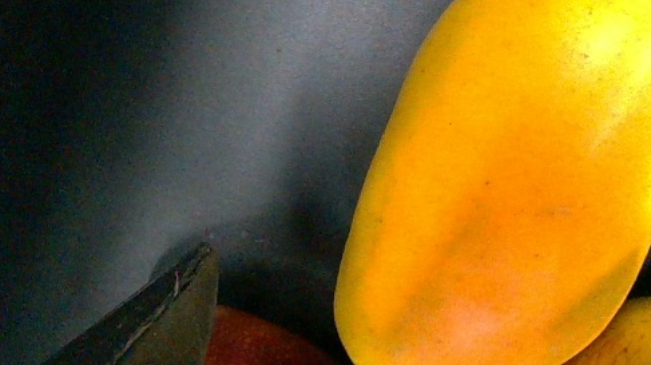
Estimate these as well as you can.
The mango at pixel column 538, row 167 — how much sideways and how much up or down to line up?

18 mm right; 20 mm up

